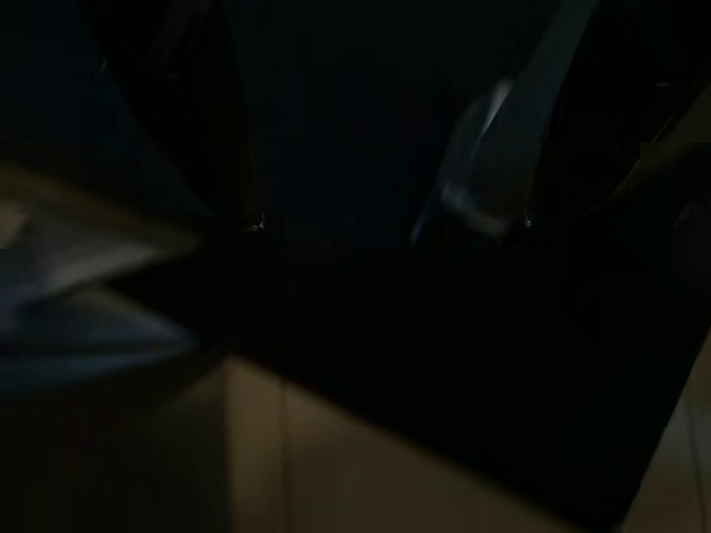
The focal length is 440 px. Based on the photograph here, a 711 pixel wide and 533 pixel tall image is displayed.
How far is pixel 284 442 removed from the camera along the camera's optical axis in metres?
0.593

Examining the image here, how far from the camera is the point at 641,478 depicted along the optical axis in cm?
58.5

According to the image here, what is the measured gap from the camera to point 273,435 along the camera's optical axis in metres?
0.593

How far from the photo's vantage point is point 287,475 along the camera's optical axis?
58.9 cm

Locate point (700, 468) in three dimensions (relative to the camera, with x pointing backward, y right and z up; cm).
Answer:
(-58.4, 46.3, -25.8)

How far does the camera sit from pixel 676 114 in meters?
0.072

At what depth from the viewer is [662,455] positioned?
23.07 inches

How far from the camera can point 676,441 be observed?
58.6 cm

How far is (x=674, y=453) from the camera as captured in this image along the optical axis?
0.586 meters

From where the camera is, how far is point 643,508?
0.583m
